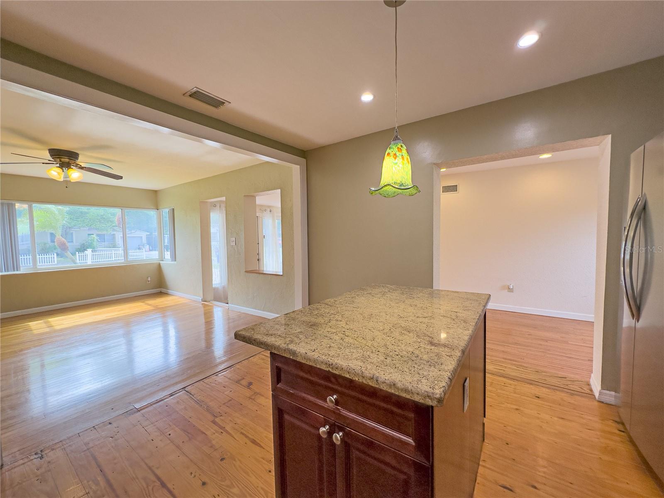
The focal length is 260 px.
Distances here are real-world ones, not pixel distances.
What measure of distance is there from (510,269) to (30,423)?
6.13 meters

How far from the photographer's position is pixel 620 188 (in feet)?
6.61

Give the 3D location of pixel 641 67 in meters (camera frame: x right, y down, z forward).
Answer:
(2.28, -1.34, 1.91)

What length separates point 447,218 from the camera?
5.14m

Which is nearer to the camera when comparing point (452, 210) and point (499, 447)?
point (499, 447)

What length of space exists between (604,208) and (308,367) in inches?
107

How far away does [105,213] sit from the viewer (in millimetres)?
6020

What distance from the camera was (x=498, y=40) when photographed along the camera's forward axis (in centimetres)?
166

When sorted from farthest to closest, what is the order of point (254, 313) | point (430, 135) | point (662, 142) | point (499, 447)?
point (254, 313) → point (430, 135) → point (499, 447) → point (662, 142)

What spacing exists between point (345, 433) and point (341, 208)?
113 inches

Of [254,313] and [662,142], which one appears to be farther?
[254,313]

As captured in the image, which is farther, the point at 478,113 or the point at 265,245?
the point at 265,245

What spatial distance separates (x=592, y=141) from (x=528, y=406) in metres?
2.25

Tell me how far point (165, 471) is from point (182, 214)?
5.58 m

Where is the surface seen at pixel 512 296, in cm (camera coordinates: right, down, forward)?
(317, 83, 455)

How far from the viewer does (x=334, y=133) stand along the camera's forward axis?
321 cm

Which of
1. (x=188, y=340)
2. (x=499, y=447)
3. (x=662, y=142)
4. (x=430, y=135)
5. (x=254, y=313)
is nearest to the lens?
(x=662, y=142)

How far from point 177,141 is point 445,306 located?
3.57 m

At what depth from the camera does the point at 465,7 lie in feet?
4.64

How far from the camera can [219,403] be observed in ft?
7.32

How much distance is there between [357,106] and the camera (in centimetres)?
253

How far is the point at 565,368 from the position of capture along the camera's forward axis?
2623 mm

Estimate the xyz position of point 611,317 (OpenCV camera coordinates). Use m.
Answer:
(2.25, 0.55, 2.08)
